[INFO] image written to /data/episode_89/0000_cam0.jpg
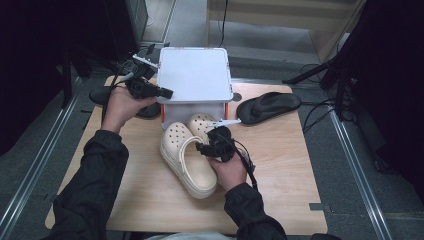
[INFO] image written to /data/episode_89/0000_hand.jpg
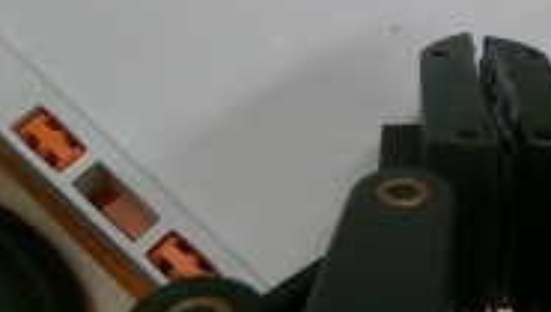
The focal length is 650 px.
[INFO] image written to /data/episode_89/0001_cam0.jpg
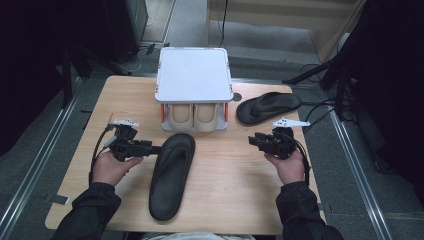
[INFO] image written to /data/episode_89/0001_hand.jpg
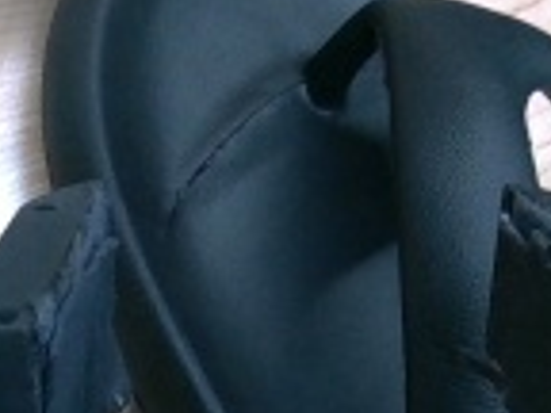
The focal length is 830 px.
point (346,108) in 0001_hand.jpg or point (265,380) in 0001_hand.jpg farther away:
Point (346,108) in 0001_hand.jpg.
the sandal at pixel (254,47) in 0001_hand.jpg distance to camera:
192 millimeters.
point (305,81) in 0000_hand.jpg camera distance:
110 millimeters.
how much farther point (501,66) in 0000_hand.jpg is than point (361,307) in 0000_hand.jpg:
31 millimeters.
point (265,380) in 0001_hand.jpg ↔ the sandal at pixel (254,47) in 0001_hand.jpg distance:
78 millimeters.
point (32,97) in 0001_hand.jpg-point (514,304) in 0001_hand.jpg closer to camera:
Point (514,304) in 0001_hand.jpg.
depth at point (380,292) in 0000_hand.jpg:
58 millimeters.
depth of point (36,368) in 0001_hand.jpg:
73 millimeters.
